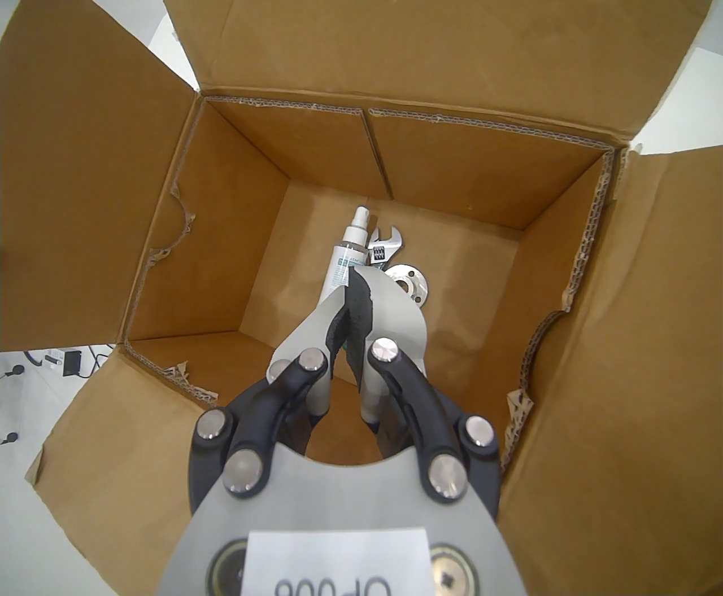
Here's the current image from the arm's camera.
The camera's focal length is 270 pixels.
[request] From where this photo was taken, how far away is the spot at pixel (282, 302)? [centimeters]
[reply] 35.9 cm
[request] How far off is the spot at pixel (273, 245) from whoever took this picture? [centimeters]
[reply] 36.9 cm
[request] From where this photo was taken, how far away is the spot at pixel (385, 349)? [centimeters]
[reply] 8.7 cm
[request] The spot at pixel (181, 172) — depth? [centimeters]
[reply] 23.0 cm
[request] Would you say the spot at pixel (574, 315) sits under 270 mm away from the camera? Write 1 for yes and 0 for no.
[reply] 1
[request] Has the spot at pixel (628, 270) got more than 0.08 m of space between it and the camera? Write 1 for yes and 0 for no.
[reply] 1
